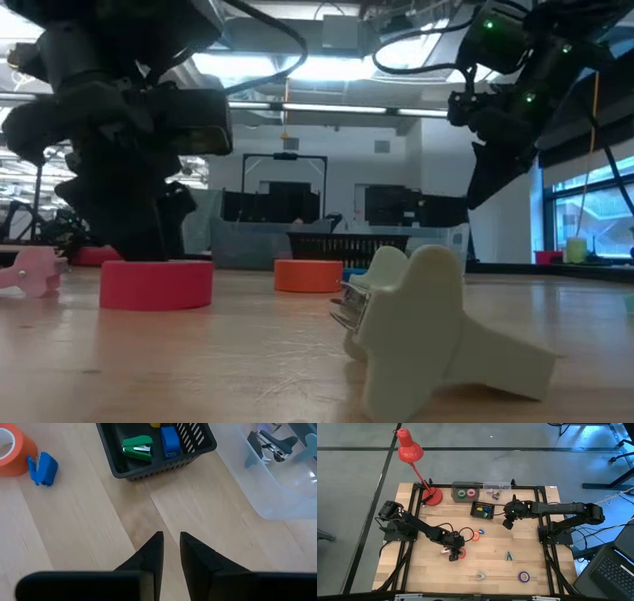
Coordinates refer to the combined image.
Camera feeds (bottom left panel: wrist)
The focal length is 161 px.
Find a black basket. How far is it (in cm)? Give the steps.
Pixel: (119, 470)
Edge pixels: (105, 451), (208, 451)
Span in pixels = 208 - 105 = 103 px
Physical span: about 10.4 cm
Depth = focal length * physical span / span in pixels = 161 * 10.4 / 103 = 16.3 cm
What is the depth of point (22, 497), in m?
0.197
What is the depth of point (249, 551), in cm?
20.0
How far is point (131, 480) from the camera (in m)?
0.209
